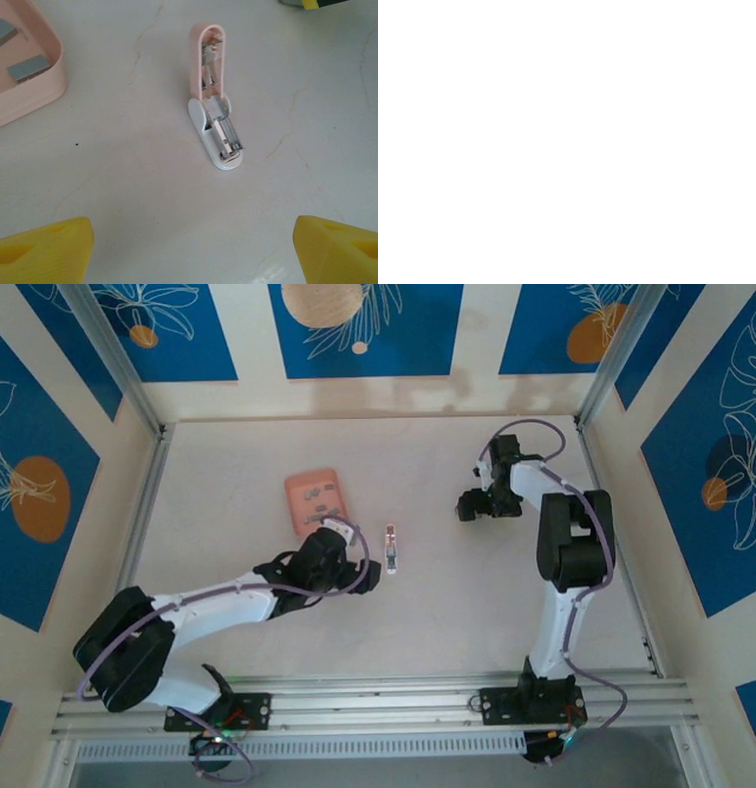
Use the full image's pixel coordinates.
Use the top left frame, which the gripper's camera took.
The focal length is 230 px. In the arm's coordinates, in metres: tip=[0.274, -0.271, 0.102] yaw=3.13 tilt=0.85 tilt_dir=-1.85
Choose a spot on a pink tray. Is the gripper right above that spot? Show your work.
Pink tray: pixel (33, 99)
Where the gripper would land: (159, 228)
Error right in the image ~ -0.093 m
Error up in the image ~ 0.083 m
Image right, in the arm's axes = (cos(yaw), sin(yaw)) = (cos(3.13), sin(3.13)) = (-1.000, 0.012)
Image up, in the arm's axes = (-sin(yaw), cos(yaw)) = (-0.012, -1.000)
Move = error right * image right + error up * image up = -0.093 * (-1.000, 0.012) + 0.083 * (-0.012, -1.000) = (0.092, -0.084) m
Goal = tip + move = (0.274, -0.271) + (0.092, -0.084) = (0.366, -0.355) m
Distance to move = sqrt(0.092**2 + (-0.084)**2) = 0.125 m
Lined up (within 0.02 m)? 0.125 >= 0.02, so no
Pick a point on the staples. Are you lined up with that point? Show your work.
Staples: pixel (29, 66)
Where the gripper would land: (159, 228)
Error right in the image ~ -0.105 m
Error up in the image ~ 0.116 m
Image right, in the arm's axes = (cos(yaw), sin(yaw)) = (cos(3.13), sin(3.13)) = (-1.000, 0.012)
Image up, in the arm's axes = (-sin(yaw), cos(yaw)) = (-0.012, -1.000)
Move = error right * image right + error up * image up = -0.105 * (-1.000, 0.012) + 0.116 * (-0.012, -1.000) = (0.104, -0.117) m
Goal = tip + move = (0.274, -0.271) + (0.104, -0.117) = (0.378, -0.388) m
Distance to move = sqrt(0.104**2 + (-0.117)**2) = 0.157 m
Lined up (within 0.02 m)? 0.157 >= 0.02, so no
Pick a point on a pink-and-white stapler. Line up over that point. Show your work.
Pink-and-white stapler: pixel (214, 113)
Where the gripper would land: (159, 228)
Error right in the image ~ 0.036 m
Error up in the image ~ 0.086 m
Image right, in the arm's axes = (cos(yaw), sin(yaw)) = (cos(3.13), sin(3.13)) = (-1.000, 0.012)
Image up, in the arm's axes = (-sin(yaw), cos(yaw)) = (-0.012, -1.000)
Move = error right * image right + error up * image up = 0.036 * (-1.000, 0.012) + 0.086 * (-0.012, -1.000) = (-0.037, -0.086) m
Goal = tip + move = (0.274, -0.271) + (-0.037, -0.086) = (0.237, -0.357) m
Distance to move = sqrt((-0.037)**2 + (-0.086)**2) = 0.094 m
Lined up before moving (within 0.02 m)? 0.094 >= 0.02, so no
